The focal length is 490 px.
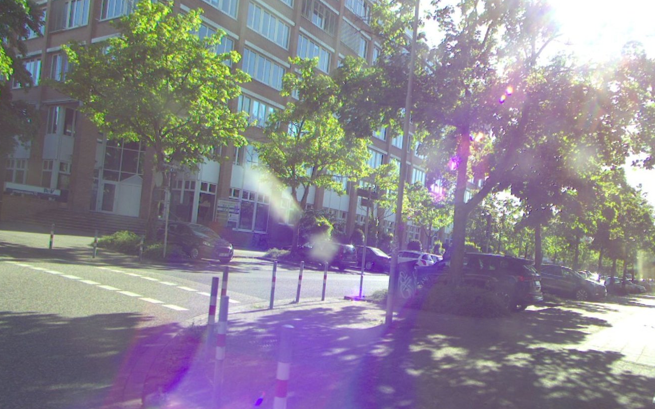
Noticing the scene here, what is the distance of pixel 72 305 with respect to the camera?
7.96 meters

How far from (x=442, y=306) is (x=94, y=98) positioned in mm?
16275

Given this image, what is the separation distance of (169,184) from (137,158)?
20808 mm

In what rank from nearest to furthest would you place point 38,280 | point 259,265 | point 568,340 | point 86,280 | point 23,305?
point 23,305
point 568,340
point 38,280
point 86,280
point 259,265

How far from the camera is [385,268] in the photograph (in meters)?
30.0

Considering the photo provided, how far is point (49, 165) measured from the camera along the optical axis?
3571 centimetres

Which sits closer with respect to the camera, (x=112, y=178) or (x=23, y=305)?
(x=23, y=305)

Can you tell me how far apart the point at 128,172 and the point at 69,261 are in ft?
90.5

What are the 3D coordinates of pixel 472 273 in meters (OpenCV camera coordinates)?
(4.15, 1.89, 13.69)

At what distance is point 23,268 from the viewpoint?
1188cm

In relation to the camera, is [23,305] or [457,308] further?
[457,308]

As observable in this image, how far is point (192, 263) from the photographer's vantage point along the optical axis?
19.0 metres

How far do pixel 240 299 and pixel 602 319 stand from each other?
10237 mm

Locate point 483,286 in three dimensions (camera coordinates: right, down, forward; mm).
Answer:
(4424, 2223, 13501)

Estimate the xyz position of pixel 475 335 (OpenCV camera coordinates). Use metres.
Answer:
(2.57, 2.18, 8.23)

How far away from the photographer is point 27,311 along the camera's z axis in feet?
23.8

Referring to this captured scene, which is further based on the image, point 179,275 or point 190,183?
point 190,183

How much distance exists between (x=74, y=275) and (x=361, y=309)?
6.36 metres

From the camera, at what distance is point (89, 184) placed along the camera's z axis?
32.9m

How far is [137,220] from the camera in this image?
30.9 metres

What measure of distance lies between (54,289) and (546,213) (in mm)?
16058

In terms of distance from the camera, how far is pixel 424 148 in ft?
38.9

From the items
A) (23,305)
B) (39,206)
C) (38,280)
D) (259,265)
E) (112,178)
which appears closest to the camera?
(23,305)
